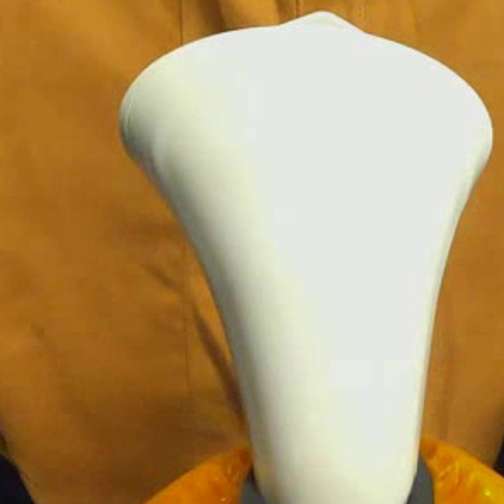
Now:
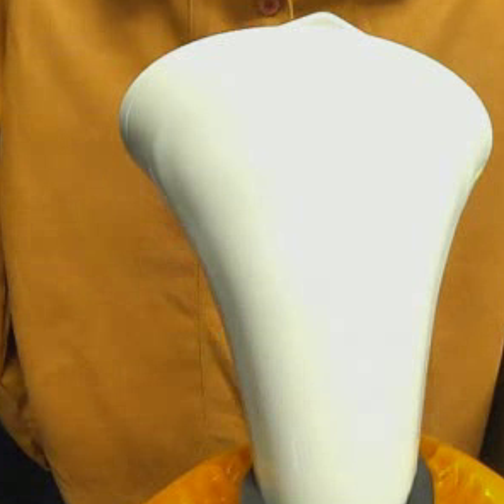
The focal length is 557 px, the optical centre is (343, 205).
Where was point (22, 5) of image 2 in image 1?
out of view
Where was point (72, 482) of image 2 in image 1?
[38, 475]
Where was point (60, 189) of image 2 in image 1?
[22, 139]
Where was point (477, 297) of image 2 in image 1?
out of view
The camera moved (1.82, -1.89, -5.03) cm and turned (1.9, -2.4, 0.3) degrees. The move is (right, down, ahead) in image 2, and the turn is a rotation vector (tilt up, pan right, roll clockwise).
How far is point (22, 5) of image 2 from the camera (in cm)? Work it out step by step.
In image 1: out of view, so can't triangulate
Depth by eye ≈ 29.4 cm
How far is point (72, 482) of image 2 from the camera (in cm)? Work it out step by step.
In image 1: (38, 475)
Lens distortion: too large to triangulate
Depth by eye ≈ 35.5 cm
